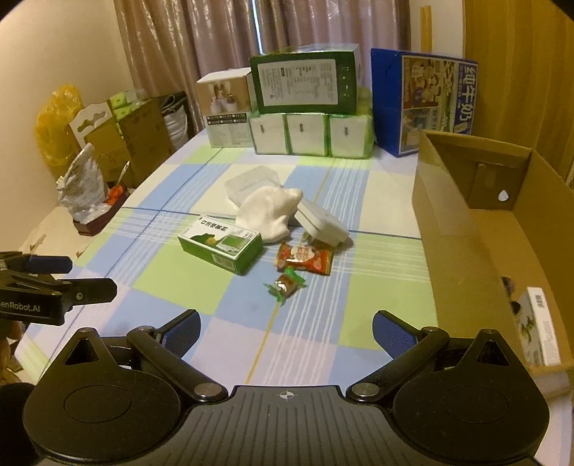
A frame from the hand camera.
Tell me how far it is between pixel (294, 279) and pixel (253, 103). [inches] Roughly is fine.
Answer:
17 inches
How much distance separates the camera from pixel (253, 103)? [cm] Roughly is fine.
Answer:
54 centimetres
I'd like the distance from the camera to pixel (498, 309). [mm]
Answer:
133 millimetres
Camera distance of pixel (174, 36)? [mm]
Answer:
1163 millimetres
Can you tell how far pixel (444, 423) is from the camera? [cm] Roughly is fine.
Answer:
4 centimetres
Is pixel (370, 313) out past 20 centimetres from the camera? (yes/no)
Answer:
Yes
